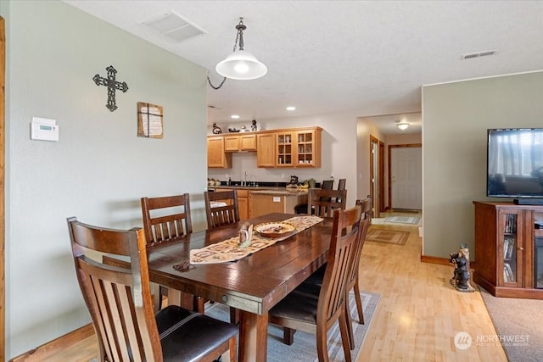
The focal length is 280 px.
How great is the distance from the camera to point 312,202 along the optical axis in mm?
2969

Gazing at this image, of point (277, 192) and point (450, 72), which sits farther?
point (277, 192)

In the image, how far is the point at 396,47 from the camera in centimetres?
262

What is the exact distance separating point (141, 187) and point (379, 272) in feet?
9.29

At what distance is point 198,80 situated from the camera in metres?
3.14

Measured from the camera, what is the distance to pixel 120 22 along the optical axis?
88.2 inches

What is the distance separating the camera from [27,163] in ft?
5.94

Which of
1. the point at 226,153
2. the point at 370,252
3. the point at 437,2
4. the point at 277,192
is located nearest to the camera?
the point at 437,2

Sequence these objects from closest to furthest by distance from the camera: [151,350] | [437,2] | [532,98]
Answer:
[151,350] < [437,2] < [532,98]

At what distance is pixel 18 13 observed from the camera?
5.80 feet

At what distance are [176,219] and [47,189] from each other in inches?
33.6

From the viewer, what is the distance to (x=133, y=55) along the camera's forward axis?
8.06 ft

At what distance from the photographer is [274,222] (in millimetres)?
2514

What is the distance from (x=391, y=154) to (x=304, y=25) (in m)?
7.37

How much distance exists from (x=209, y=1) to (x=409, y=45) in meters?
1.79

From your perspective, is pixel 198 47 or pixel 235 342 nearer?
pixel 235 342

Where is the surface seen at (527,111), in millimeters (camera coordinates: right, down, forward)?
(2957, -804, 3287)

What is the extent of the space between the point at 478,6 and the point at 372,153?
16.9 ft

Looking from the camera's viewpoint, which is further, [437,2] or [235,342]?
[437,2]

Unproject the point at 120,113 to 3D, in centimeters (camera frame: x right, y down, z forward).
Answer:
(-126, -56, 236)

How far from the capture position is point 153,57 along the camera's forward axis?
2629 mm

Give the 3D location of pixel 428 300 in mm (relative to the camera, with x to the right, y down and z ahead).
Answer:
(1486, 1135, 2699)

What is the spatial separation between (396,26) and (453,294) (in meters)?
2.57
